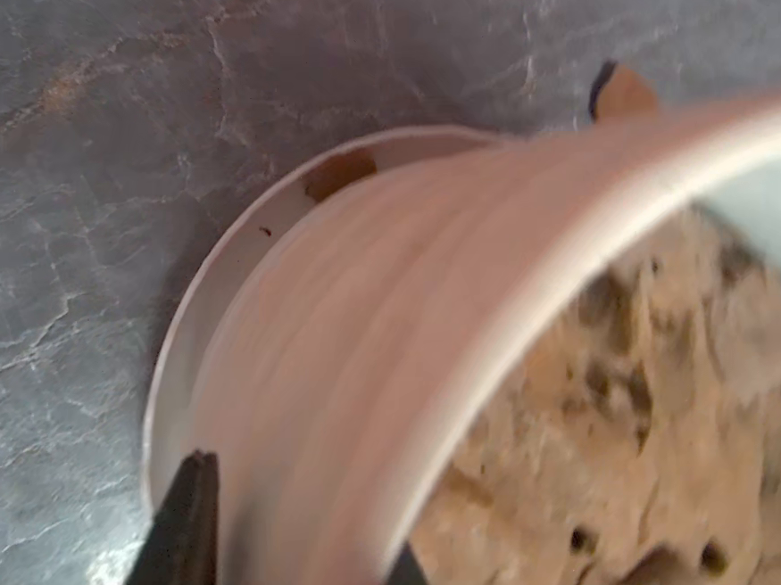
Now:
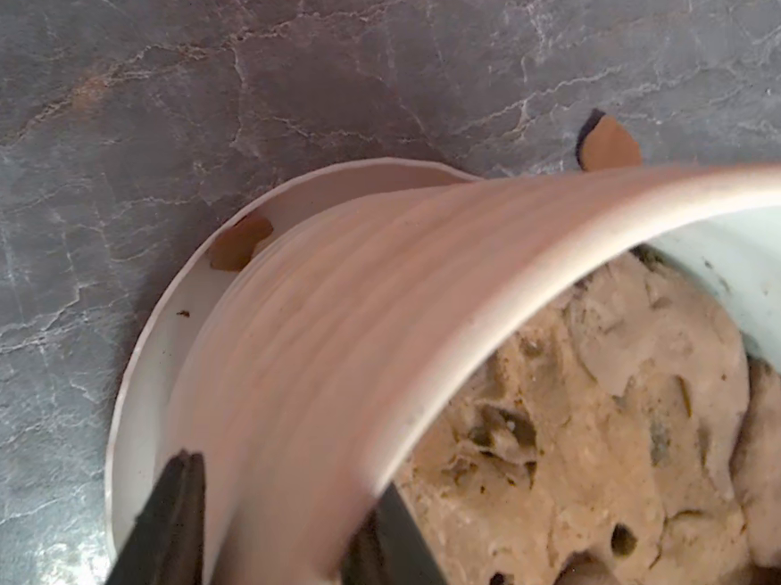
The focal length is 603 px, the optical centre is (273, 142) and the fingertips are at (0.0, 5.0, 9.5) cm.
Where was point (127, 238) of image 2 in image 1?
[113, 242]
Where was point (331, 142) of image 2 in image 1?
[323, 121]
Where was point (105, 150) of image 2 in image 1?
[83, 152]
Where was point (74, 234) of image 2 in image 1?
[57, 242]
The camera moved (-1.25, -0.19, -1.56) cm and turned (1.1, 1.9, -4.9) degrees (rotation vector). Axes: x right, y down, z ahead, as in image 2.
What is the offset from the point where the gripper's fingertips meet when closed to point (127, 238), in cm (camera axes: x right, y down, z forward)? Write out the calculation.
Match in image 1: (113, 242)
Lens distortion: small
Corrected for the turn = (113, 242) rotated by (-1.1, -1.9, 4.9) degrees = (82, 240)
Disparity in x = 82 − 127 = -45 px
Pixels from centre = 82 − 273 = -191 px
Depth = (focal length × move right − pixels from centre × move ahead) ÷ disparity = (603 × (-1.25) − (-191) × (-1.56)) ÷ (-45) = (-753.75 − 297.96) ÷ (-45) = -1051.71 ÷ (-45) = 23.4 cm
Right of the camera ≈ -5.7 cm
Down from the camera ≈ 3.5 cm
Offset = (right, down, depth) − fingertips = (-5.7, 3.5, 23.4) − (0.0, 5.0, 9.5) = (-5.7, -1.5, 13.9) cm
Between the fingers? no
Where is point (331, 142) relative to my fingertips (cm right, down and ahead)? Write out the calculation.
Match in image 1: (323, 121)
Lens distortion: small
Corrected for the turn = (323, 121) rotated by (-1.1, -1.9, 4.9) degrees = (304, 136)
Disparity in x = 304 − 331 = -27 px
Pixels from centre = 304 − 273 = 31 px
Depth = (focal length × move right − pixels from centre × move ahead) ÷ disparity = (603 × (-1.25) − 31 × (-1.56)) ÷ (-27) = (-753.75 − (-48.36)) ÷ (-27) = -705.39 ÷ (-27) = 26.1 cm
Right of the camera = (x − centre x) × depth ÷ focal length = (331 − 273) × 26.1 ÷ 603 = 2.5 cm
Down from the camera = (y − centre y) × depth ÷ focal length = (142 − 142) × 26.1 ÷ 603 = 0.0 cm
Offset = (right, down, depth) − fingertips = (2.5, 0.0, 26.1) − (0.0, 5.0, 9.5) = (2.5, -5.0, 16.6) cm
Between the fingers? no
